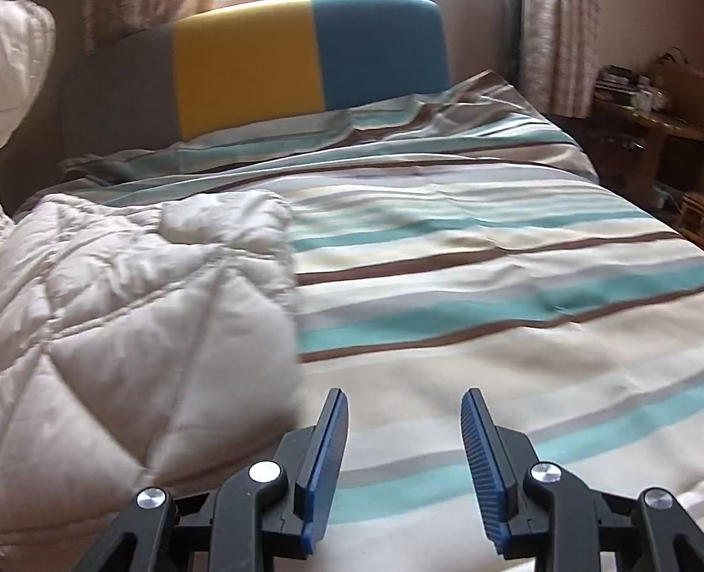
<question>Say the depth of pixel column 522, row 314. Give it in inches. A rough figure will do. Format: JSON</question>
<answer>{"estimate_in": 9}</answer>
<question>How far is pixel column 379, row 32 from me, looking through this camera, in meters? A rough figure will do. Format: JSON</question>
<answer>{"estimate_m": 0.90}</answer>
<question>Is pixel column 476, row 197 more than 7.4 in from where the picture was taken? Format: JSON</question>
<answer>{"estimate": true}</answer>
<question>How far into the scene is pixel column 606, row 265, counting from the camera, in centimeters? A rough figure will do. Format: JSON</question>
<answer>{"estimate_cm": 26}</answer>
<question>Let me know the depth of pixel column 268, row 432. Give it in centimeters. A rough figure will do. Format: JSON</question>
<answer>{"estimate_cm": 14}</answer>
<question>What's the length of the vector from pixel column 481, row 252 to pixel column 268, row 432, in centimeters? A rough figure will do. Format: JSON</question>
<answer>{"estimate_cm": 21}</answer>
